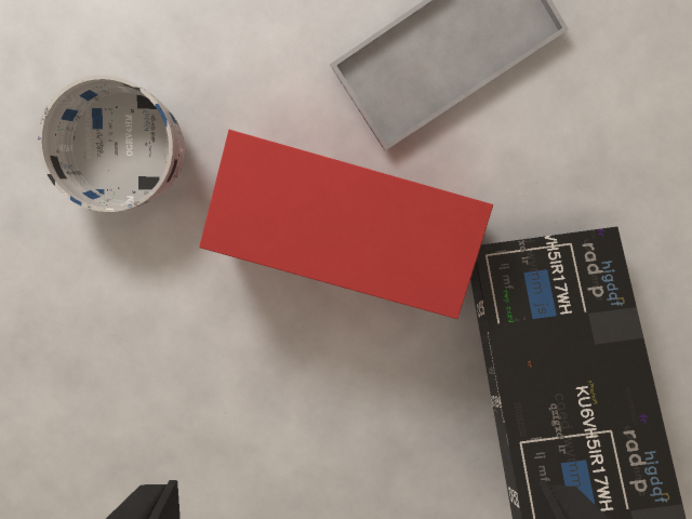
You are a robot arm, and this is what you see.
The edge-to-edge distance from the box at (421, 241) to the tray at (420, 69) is 2 cm.
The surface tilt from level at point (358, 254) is 0 deg.
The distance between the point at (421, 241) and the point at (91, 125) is 30 cm.
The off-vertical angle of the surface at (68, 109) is 5 deg.
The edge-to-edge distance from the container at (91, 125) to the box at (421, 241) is 4 cm.
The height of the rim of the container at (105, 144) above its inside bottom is 5 cm.
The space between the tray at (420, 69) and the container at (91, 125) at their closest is 14 cm.
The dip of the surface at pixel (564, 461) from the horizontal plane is 20 deg.
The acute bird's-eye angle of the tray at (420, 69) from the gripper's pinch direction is 33 deg.
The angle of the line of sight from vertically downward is 8 deg.
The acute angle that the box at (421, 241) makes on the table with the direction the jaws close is 16 deg.
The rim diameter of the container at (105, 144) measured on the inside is 10 cm.
